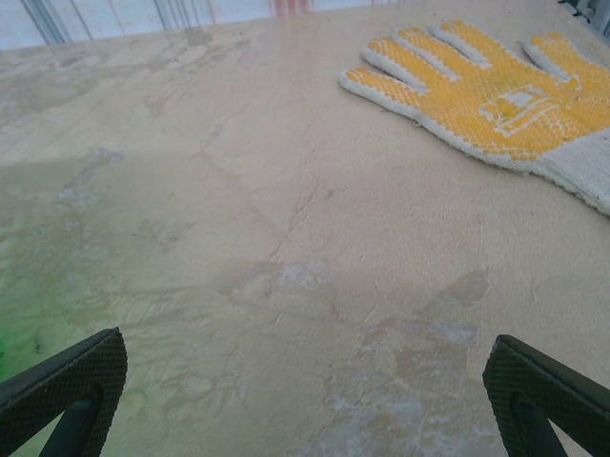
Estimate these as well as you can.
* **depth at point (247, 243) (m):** 0.20
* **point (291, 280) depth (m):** 0.18
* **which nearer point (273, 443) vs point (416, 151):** point (273, 443)
